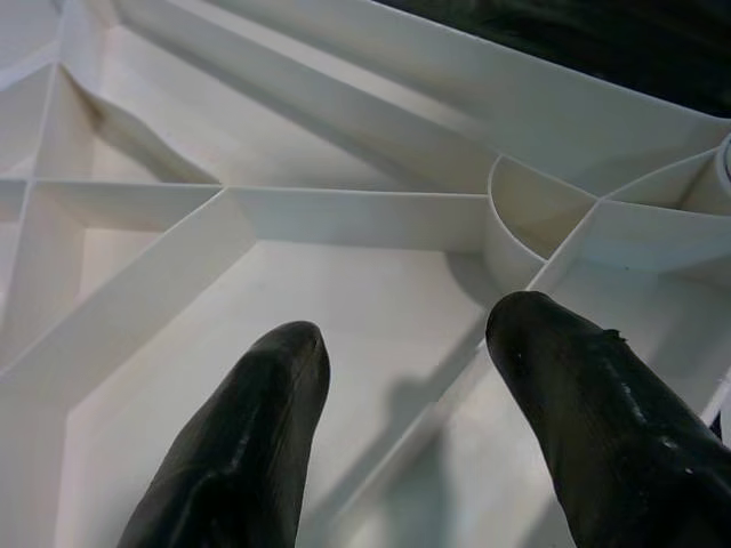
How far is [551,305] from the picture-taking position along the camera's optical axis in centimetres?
9.0

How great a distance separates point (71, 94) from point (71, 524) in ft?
0.733

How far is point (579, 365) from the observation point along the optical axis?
0.228 feet

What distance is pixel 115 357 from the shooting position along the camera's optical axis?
0.187m

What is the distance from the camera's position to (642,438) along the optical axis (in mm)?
58

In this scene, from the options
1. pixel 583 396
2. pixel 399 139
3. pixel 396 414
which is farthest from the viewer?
pixel 399 139

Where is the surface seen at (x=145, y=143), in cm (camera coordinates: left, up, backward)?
(12.2, 7.3, -25.4)

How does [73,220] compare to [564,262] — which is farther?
[73,220]

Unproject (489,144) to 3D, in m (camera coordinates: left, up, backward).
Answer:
(-0.049, 0.053, -0.186)

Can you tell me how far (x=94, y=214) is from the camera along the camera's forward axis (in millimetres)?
222

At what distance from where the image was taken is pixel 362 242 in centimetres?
19.9

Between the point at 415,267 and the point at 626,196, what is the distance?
0.080 m

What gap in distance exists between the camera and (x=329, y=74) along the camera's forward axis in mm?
225

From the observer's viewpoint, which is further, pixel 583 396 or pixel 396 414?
pixel 396 414

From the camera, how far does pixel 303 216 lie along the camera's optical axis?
19.8cm

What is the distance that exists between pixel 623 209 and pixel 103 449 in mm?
200

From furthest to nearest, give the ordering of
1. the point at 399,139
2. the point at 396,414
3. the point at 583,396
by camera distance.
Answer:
the point at 399,139 → the point at 396,414 → the point at 583,396

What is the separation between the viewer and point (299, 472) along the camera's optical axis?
7.6 cm

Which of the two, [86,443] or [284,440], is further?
[86,443]

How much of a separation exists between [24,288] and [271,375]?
167 mm

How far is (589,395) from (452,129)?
0.153 m

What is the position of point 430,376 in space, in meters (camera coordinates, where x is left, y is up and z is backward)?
(-0.021, -0.035, -0.161)
